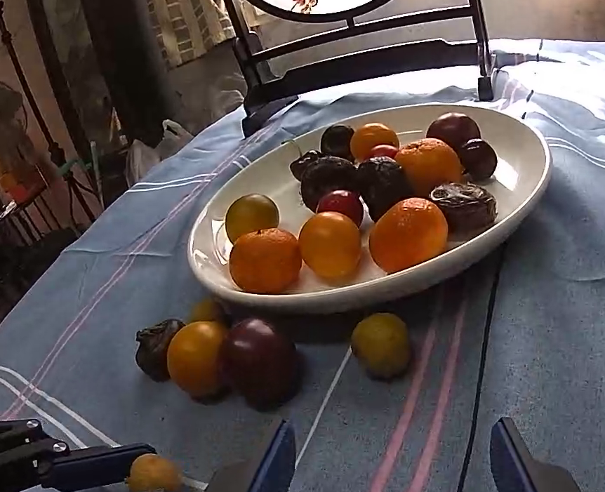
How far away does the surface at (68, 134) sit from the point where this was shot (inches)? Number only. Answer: 75.1
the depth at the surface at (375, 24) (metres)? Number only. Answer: 0.529
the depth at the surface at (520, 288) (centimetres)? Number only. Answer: 19.1
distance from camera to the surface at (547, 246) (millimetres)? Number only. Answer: 210
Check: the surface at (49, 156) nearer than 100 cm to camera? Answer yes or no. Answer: No
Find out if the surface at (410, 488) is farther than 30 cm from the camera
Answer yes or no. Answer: No
